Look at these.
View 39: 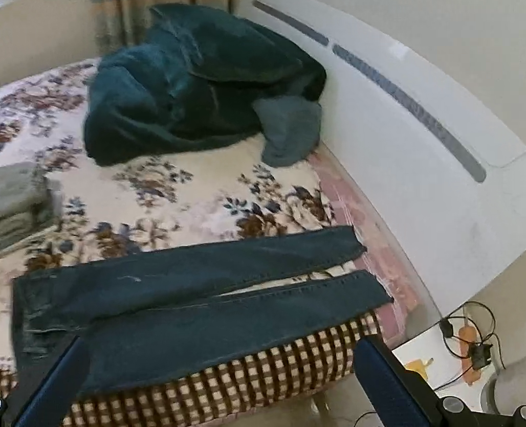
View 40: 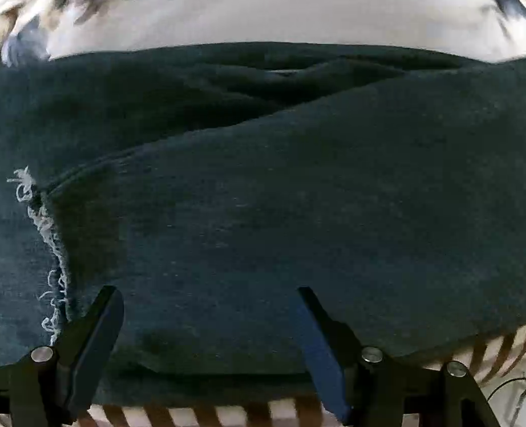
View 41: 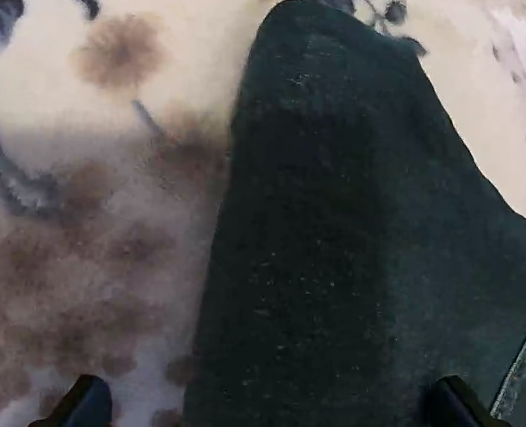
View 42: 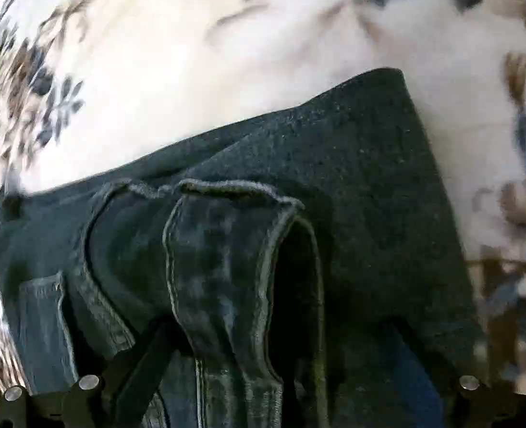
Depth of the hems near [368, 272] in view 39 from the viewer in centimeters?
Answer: Around 69.7 cm.
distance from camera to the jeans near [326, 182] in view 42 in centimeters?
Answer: 11.0 cm or so.
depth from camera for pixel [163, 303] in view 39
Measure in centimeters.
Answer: I'd say 55.0 cm.
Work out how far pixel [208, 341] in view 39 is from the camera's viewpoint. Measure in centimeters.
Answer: Somewhere near 51.6 cm.
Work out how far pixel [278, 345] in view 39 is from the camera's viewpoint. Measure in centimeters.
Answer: About 53.9 cm from the camera.
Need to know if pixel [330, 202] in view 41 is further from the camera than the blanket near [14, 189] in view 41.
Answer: Yes
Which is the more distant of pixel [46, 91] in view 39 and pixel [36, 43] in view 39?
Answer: That's pixel [36, 43] in view 39.
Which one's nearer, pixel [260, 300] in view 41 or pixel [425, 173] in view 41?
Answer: That's pixel [260, 300] in view 41.
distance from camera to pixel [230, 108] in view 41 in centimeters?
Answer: 10.7 cm or so.
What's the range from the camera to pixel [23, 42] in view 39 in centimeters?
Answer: 115.2 cm, roughly.
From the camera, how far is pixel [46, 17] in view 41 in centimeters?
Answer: It's about 8.5 cm away.
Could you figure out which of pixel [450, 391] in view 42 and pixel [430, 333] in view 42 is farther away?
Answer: It's pixel [430, 333] in view 42.
